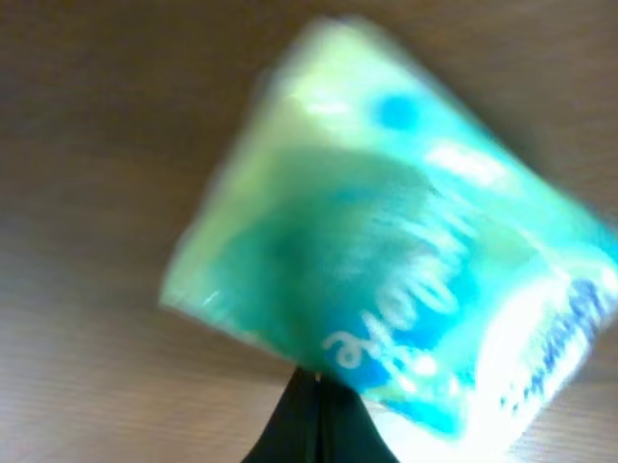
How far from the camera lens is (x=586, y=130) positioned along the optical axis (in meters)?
0.094

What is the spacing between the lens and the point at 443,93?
0.090m

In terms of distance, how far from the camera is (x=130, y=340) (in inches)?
3.75

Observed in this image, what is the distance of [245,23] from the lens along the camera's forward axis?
3.30 inches

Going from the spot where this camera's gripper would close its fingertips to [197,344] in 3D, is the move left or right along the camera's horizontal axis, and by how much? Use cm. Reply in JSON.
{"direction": "left", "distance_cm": 2.8}

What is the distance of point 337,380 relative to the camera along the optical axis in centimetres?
7.9

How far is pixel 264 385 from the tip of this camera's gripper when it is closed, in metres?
0.015

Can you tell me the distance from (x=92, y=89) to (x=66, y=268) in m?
0.038

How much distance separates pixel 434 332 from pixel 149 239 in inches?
2.43

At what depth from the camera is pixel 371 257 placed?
7.8cm

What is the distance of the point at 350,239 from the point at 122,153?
5.0 cm

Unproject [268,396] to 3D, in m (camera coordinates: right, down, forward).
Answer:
(-0.010, 0.040, 0.101)

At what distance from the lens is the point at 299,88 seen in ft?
0.275

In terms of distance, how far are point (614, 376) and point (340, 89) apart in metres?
0.106

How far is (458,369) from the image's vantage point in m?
0.081

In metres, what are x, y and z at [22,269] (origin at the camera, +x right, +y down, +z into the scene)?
(-0.060, 0.008, 0.090)

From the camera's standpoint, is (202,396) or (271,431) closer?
(271,431)

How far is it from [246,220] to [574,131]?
7.8cm

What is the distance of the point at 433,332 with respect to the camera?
0.079 metres

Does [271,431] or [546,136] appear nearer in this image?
[271,431]

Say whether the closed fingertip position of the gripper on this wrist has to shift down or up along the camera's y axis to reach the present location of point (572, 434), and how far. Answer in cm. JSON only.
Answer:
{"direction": "down", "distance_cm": 2.3}

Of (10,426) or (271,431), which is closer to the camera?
(271,431)

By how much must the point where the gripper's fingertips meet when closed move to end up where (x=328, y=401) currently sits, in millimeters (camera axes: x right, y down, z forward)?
(1, -4, -21)

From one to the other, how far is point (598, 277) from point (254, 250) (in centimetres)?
7.0

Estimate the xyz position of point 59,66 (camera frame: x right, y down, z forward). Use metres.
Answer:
(-0.048, -0.032, 0.083)
